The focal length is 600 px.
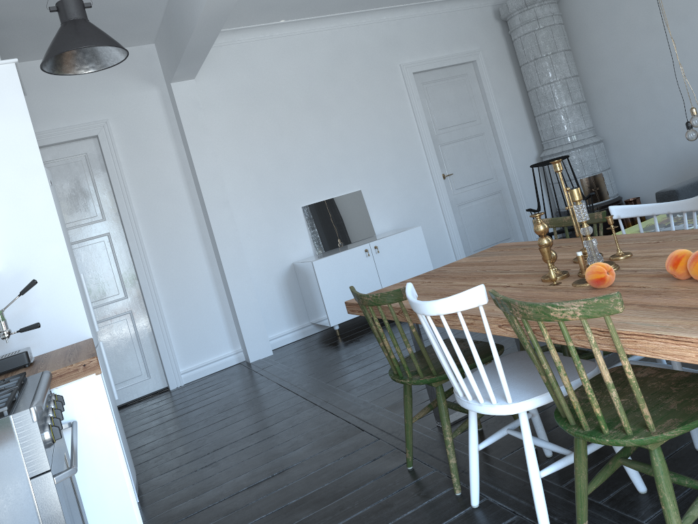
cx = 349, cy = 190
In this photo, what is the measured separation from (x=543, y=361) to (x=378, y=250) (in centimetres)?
411

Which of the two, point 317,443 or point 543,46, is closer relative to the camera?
point 317,443

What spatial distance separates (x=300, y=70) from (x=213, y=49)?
0.90 metres

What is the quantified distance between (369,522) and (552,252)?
1232 millimetres

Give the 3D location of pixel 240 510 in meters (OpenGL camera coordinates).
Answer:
(-0.48, -1.42, -2.68)

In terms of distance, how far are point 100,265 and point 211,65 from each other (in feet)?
7.00

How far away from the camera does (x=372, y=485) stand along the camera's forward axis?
256cm

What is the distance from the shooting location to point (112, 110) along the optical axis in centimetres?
543

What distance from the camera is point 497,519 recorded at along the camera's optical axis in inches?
81.4

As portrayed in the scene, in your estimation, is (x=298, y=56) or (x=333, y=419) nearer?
(x=333, y=419)

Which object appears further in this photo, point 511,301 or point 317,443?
point 317,443

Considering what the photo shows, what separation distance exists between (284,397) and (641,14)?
5.29 metres

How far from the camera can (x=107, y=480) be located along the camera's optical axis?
7.69ft

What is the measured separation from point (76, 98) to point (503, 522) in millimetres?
4812

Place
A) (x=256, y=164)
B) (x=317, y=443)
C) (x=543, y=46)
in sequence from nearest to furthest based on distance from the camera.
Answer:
(x=317, y=443) → (x=256, y=164) → (x=543, y=46)

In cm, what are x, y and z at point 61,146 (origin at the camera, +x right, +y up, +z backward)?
(-252, 39, -527)

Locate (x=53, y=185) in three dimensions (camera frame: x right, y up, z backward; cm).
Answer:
(-161, 3, -327)

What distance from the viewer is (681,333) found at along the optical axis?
132 cm

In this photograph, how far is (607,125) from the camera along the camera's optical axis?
7064 mm

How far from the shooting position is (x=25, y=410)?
1.66 metres

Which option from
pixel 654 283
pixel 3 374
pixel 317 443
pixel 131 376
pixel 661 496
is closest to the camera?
pixel 661 496

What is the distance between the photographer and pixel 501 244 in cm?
334

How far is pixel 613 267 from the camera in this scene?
6.78 feet
